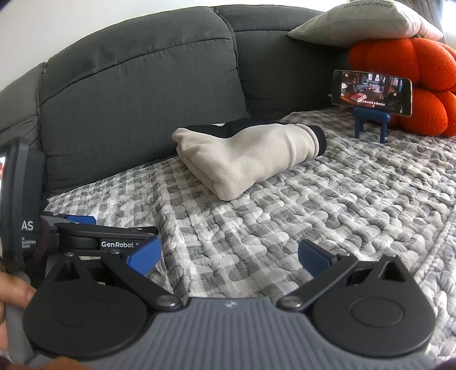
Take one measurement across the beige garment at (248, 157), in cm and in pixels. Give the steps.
Physical size ≈ 21.0 cm
Edge pixels: (186, 166), (326, 146)
Size in pixels = √((326 - 186)² + (166 - 146)²) = 141 px
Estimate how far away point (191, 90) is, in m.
0.42
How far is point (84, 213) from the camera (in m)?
0.31
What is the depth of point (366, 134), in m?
0.34
